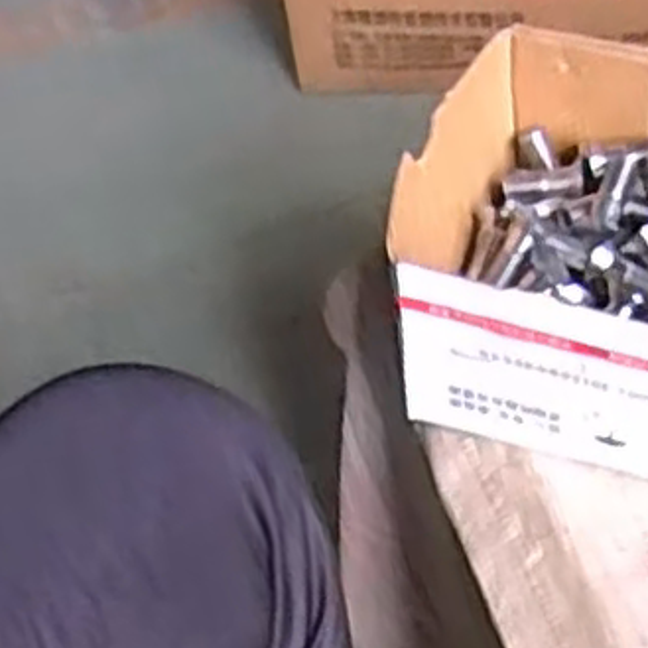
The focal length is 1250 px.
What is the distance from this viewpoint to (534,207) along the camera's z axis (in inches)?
20.54

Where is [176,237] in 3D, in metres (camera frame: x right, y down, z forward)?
(-0.124, -0.072, 1.105)

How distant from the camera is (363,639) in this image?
2.291 feet

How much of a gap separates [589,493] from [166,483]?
6.60 inches

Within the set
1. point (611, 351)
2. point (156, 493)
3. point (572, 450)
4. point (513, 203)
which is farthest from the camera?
point (513, 203)

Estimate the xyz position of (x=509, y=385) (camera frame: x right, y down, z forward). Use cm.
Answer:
(6.7, 2.2, 44.9)

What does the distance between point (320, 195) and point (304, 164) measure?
4.7 centimetres

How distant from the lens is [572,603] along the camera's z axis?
0.426 metres

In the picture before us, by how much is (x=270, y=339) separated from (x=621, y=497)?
0.540 meters

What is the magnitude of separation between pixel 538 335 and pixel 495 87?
0.137 meters

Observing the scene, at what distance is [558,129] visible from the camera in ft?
1.726

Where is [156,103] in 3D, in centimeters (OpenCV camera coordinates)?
(-15.3, -20.2, 122.0)

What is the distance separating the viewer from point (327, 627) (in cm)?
40.7

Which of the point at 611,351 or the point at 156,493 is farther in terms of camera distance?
the point at 611,351

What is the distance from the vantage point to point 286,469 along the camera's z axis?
41.0 centimetres

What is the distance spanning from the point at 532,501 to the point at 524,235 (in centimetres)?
10.5

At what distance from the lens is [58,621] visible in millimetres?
366

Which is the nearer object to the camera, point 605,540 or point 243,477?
point 243,477

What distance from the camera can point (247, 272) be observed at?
3.383 ft

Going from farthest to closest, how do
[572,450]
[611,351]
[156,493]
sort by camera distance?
[572,450], [611,351], [156,493]

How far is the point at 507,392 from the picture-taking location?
0.453 metres

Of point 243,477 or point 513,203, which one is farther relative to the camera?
point 513,203

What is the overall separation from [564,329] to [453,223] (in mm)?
111
